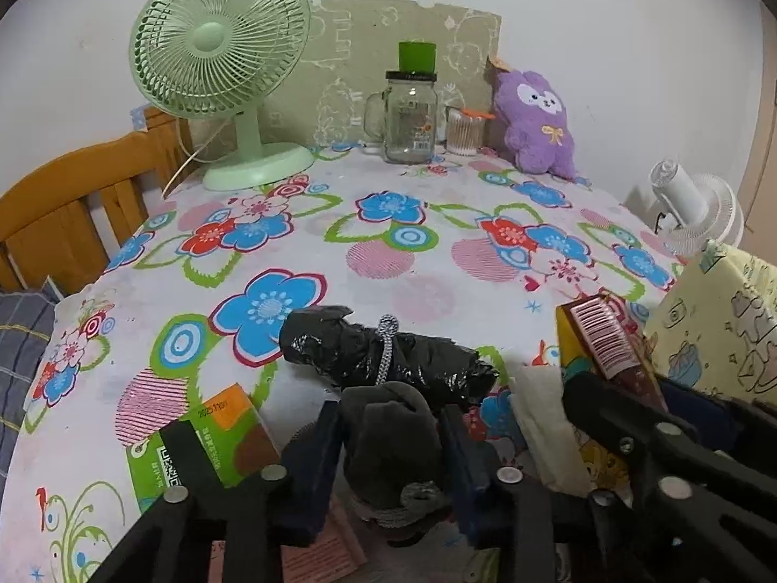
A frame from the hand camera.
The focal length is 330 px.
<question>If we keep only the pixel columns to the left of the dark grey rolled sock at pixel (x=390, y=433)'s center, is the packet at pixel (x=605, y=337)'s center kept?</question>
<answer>no</answer>
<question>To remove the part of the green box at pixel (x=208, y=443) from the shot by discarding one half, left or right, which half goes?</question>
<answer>left</answer>
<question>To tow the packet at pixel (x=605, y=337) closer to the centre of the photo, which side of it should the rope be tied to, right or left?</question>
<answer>left</answer>
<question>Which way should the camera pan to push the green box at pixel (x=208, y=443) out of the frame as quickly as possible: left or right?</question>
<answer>right</answer>
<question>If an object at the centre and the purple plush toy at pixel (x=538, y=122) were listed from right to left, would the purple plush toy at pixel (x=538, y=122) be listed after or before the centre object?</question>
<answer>before</answer>
